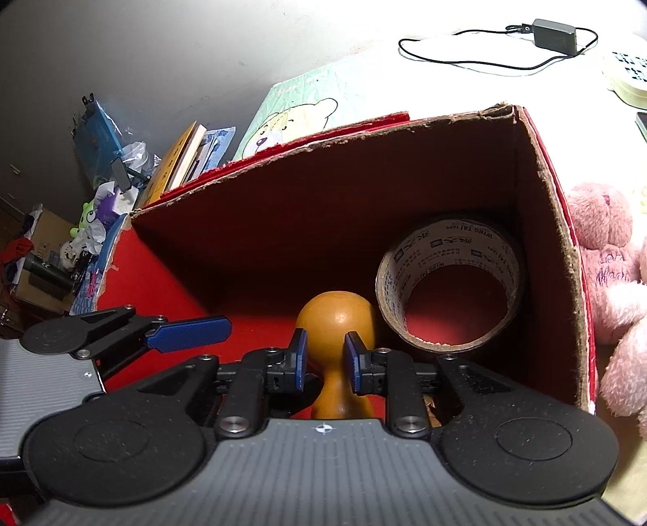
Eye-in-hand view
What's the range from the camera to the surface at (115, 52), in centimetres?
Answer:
43.4 centimeters.
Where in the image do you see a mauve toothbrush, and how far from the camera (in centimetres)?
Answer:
I don't see the mauve toothbrush anywhere in the frame.
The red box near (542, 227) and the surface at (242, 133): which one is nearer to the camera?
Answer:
The red box near (542, 227).
